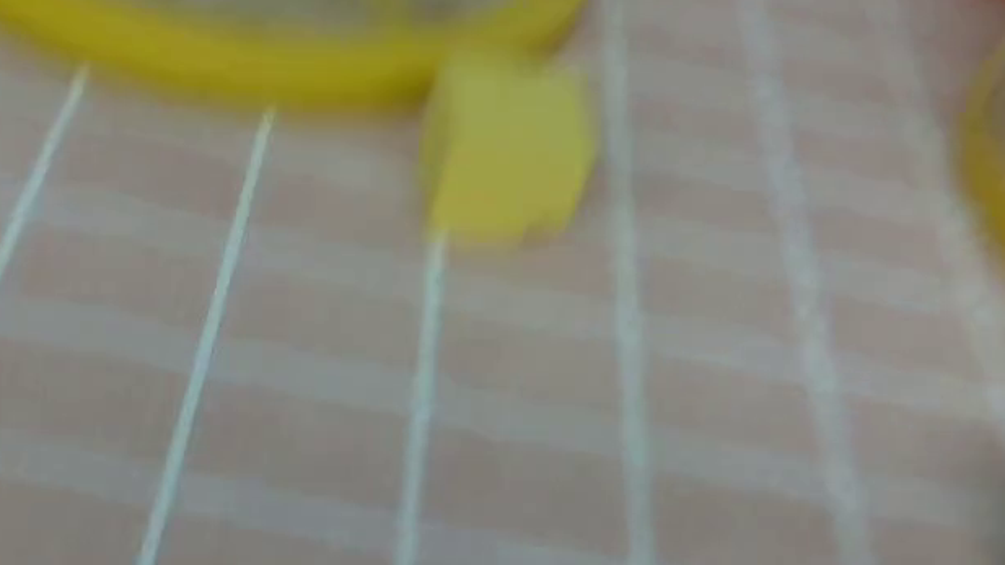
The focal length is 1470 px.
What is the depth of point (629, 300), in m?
0.36
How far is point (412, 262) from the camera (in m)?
0.35
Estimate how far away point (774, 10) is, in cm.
48.0
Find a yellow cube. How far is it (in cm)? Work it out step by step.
Pixel: (504, 127)
Endpoints: (495, 244), (521, 61)
Apparent span = sqrt((521 - 495)^2 + (244 - 61)^2) = 185 px
Actual span ≈ 4.6 cm
Distance from the camera = focal length * actual span / apparent span = 1470 * 4.6 / 185 = 36.6 cm
